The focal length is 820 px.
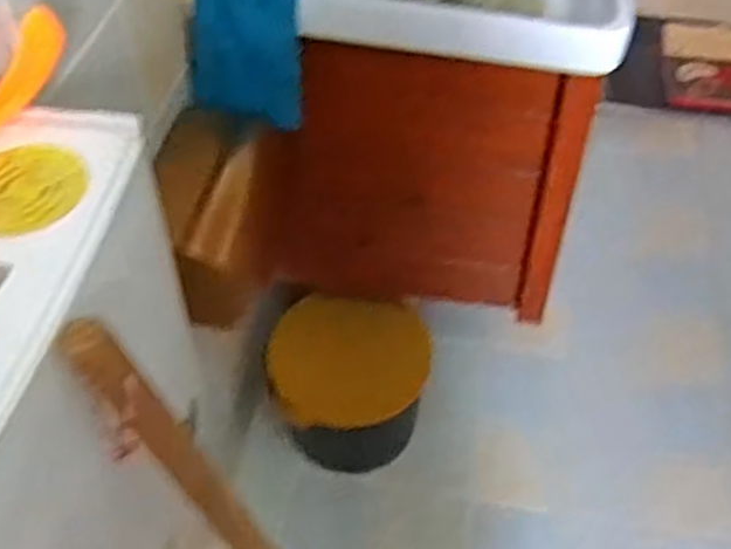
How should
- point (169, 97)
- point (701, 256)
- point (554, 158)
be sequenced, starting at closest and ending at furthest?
point (169, 97) → point (554, 158) → point (701, 256)

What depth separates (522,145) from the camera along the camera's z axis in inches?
38.97

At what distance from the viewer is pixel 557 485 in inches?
54.26

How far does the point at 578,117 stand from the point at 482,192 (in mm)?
197

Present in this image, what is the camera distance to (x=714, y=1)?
2.300 metres

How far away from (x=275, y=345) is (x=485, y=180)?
0.431 metres

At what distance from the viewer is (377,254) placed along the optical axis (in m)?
1.165

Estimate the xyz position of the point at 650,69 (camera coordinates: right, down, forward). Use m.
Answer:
(0.710, -0.509, 1.970)

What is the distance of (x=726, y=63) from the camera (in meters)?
1.944

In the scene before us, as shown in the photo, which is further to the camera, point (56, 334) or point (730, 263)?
point (730, 263)

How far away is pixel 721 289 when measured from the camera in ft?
5.366

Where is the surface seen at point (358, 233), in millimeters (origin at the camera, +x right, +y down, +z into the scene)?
(-9, -58, 1137)

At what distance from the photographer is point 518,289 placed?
1165 millimetres

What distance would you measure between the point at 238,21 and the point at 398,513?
841 mm

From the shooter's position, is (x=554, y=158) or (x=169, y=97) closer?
(x=169, y=97)

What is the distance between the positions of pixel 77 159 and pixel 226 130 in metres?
0.435

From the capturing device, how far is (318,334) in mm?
1264

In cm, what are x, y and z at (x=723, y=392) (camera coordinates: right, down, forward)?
(68.9, 22.6, 157.0)

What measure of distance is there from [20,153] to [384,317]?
79.3cm

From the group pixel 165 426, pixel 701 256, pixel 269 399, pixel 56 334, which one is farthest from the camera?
pixel 701 256

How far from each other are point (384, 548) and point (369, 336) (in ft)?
1.131

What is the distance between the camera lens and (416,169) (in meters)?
1.054

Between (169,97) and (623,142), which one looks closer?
(169,97)
